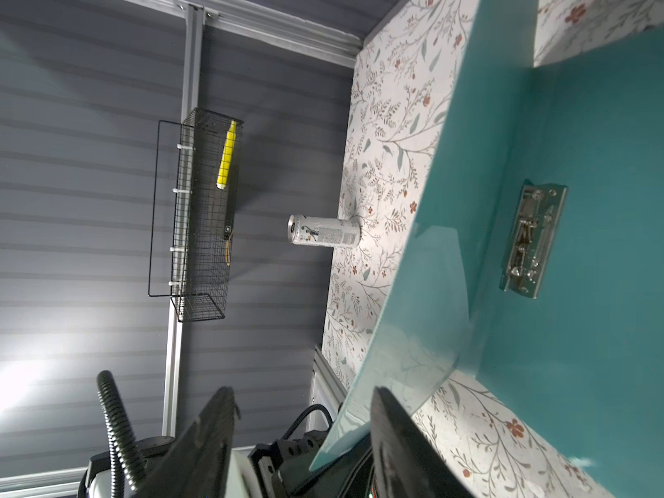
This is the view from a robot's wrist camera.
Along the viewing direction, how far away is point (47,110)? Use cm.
48.6 cm
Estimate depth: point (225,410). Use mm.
79 mm
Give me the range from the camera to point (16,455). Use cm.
55.8 cm
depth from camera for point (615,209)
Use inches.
9.2 in
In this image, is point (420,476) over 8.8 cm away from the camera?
Nope
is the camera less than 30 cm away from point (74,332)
Nope
